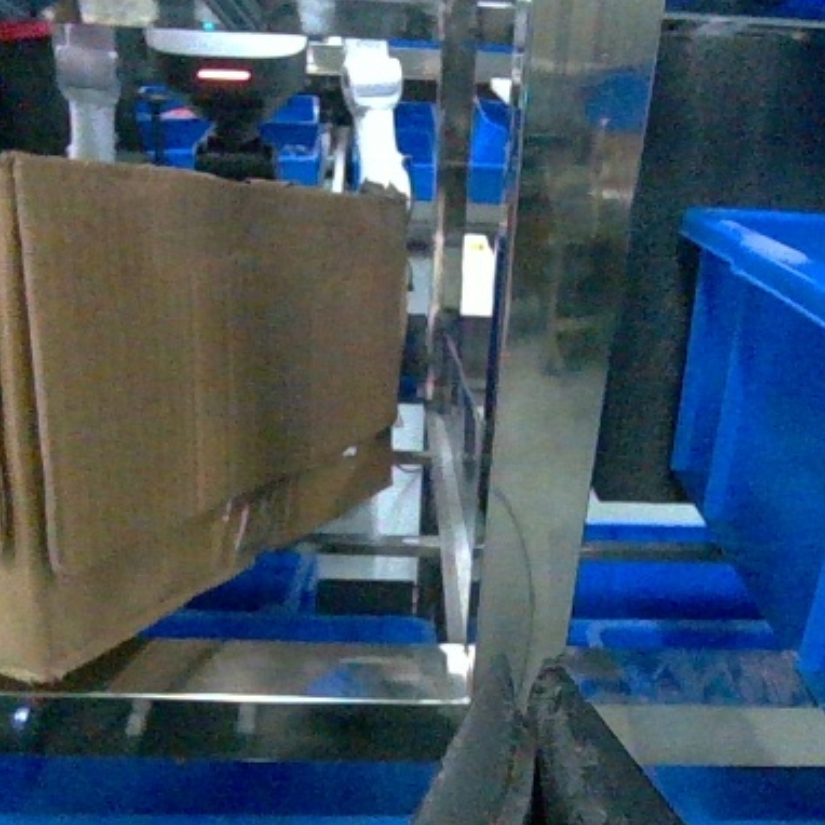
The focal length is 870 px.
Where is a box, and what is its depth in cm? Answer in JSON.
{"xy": [46, 389], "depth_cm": 29.6}
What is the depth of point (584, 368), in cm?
30.2
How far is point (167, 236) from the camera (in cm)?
34.5
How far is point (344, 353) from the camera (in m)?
0.52
